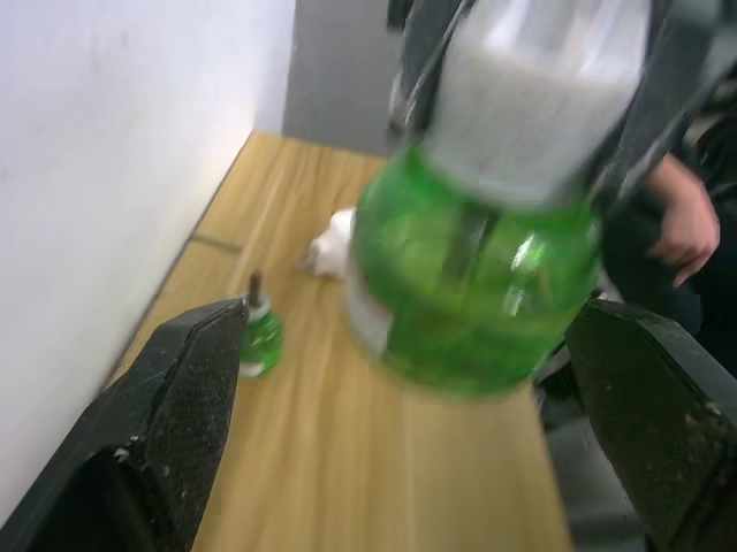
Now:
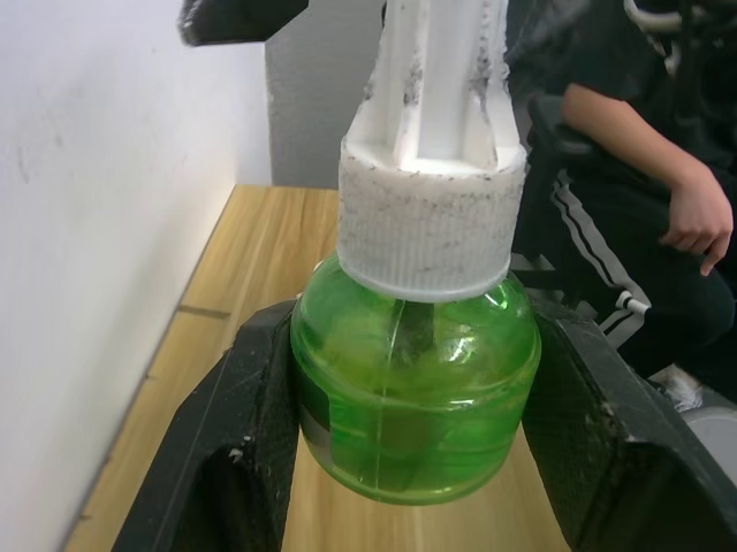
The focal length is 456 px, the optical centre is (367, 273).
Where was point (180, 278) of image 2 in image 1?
[196, 209]
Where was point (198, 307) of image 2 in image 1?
[212, 238]
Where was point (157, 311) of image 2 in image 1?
[174, 235]
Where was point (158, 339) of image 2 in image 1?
[172, 263]
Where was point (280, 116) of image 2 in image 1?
[300, 69]
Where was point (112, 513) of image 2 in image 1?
hidden
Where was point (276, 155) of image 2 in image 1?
[291, 109]
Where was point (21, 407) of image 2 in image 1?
[58, 295]
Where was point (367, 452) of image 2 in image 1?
moved
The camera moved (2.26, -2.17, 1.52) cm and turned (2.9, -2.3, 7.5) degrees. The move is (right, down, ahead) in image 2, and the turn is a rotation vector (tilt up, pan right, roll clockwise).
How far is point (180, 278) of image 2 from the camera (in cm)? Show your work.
Same point in image 1: (196, 209)
Lens distortion: small
Without the rotation = (196, 209) rotated by (-2.9, 2.3, -7.5) degrees = (212, 254)
Disparity in x = 212 - 180 = 32 px
Pixels from centre = 212 - 367 = -155 px
Depth = (focal length · move right - pixels from centre · move ahead) / disparity = (456 · 2.26 - (-155) · 1.52) / 32 = (1030.56 - (-235.6)) / 32 = 1266.16 / 32 = 39.6 cm
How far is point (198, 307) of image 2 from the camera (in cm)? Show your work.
Same point in image 1: (212, 238)
Lens distortion: small
Without the rotation = (212, 238) rotated by (-2.9, 2.3, -7.5) degrees = (231, 280)
Disparity in x = 231 - 198 = 33 px
Pixels from centre = 231 - 367 = -136 px
Depth = (focal length · move right - pixels from centre · move ahead) / disparity = (456 · 2.26 - (-136) · 1.52) / 33 = (1030.56 - (-206.72)) / 33 = 1237.28 / 33 = 37.5 cm
